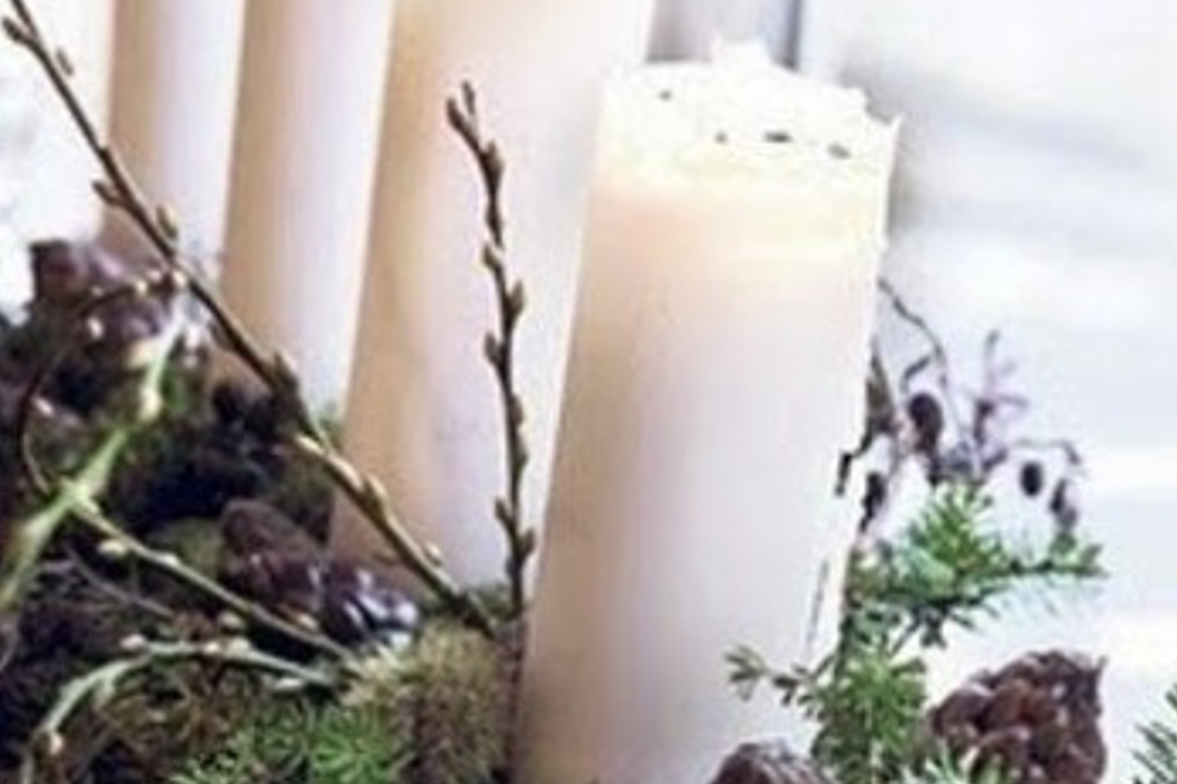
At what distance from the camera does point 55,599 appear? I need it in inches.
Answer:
49.6 inches
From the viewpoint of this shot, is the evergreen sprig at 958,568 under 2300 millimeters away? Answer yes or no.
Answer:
yes
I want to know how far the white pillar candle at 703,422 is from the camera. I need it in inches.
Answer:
46.1 inches
